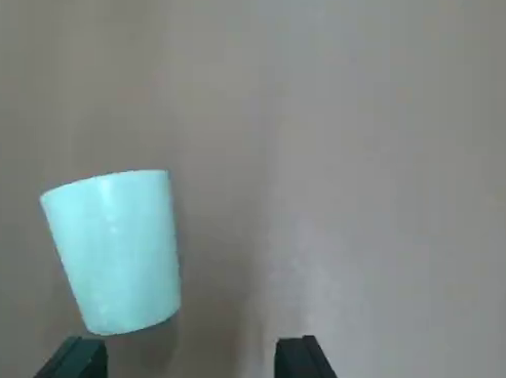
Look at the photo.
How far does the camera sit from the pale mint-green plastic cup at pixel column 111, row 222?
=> 21.1 centimetres
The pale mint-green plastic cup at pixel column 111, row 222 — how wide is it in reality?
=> 6.4 centimetres
